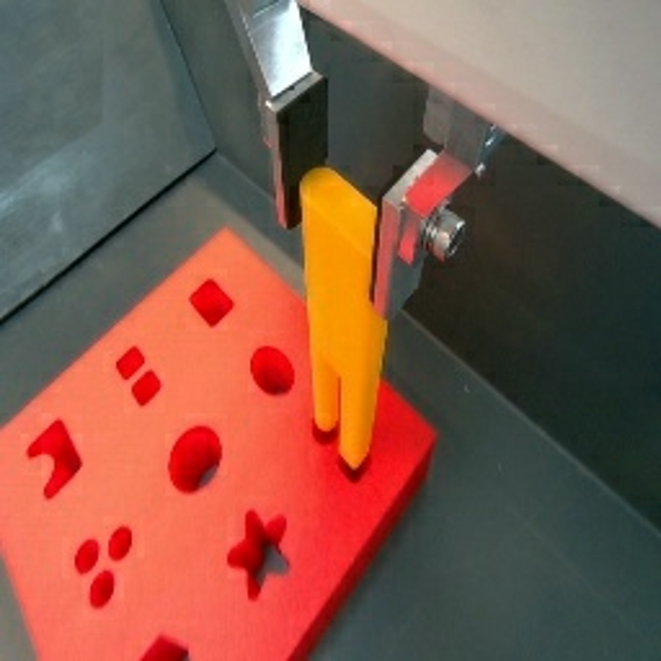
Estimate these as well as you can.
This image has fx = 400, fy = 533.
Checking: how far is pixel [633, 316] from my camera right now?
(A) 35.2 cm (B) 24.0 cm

B

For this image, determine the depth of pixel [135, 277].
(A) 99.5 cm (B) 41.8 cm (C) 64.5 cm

B

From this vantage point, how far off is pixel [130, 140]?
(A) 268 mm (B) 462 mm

B

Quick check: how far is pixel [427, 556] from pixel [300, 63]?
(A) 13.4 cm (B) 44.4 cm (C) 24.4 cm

C

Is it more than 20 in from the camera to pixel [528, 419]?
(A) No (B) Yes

A

